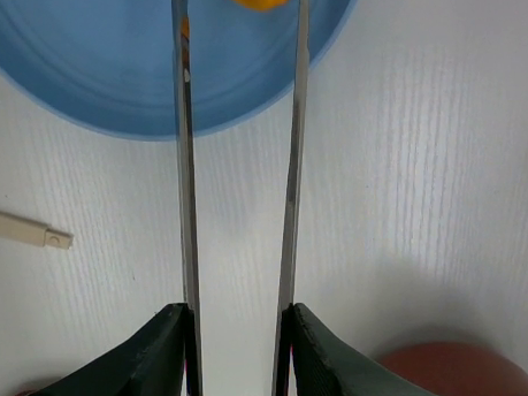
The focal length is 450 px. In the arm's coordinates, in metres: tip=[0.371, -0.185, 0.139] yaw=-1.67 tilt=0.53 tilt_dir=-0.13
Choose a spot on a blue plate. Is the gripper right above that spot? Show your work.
Blue plate: at (84, 44)
Where the gripper would land: (234, 219)
Offset right in the picture ≈ -0.075 m
Offset up in the picture ≈ 0.094 m
Picture right, in the arm's axes = (cos(yaw), sin(yaw)) = (cos(-1.67), sin(-1.67)) = (-0.099, -0.995)
Picture up, in the arm's axes = (-sin(yaw), cos(yaw)) = (0.995, -0.099)
Move = offset right × picture right + offset up × picture up = -0.075 × (-0.099, -0.995) + 0.094 × (0.995, -0.099) = (0.101, 0.065) m
Target = tip + move = (0.371, -0.185) + (0.101, 0.065) = (0.472, -0.120) m
Distance to move = √(0.101² + 0.065²) = 0.120 m
Lined up (within 0.02 m)? 0.120 ≥ 0.02, so no
